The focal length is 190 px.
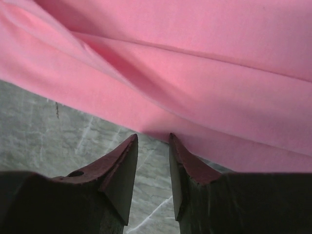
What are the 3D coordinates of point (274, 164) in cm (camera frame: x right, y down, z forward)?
(7.2, 3.1, 12.0)

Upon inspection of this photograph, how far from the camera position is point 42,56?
15.6 centimetres

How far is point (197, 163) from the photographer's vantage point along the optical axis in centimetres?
8.9

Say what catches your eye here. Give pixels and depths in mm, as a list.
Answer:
- pink cloth [195,83]: 120 mm

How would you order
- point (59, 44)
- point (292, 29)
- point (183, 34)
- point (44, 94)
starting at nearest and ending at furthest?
1. point (292, 29)
2. point (183, 34)
3. point (59, 44)
4. point (44, 94)

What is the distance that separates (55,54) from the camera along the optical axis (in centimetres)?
15.3

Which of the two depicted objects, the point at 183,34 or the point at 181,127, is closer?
the point at 183,34

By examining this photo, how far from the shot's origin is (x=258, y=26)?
0.098 metres

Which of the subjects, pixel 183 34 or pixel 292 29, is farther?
pixel 183 34

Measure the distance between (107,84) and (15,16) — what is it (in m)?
0.086

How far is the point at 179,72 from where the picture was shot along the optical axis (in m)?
0.121

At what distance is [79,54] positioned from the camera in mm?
134

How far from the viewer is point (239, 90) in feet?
0.365

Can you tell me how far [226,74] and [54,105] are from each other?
0.171 m

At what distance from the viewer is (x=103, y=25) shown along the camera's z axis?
13.3 centimetres

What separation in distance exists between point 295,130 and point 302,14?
0.059m

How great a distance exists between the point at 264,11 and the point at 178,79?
58 millimetres

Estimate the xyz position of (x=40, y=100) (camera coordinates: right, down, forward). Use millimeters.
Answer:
(-128, -16, 204)
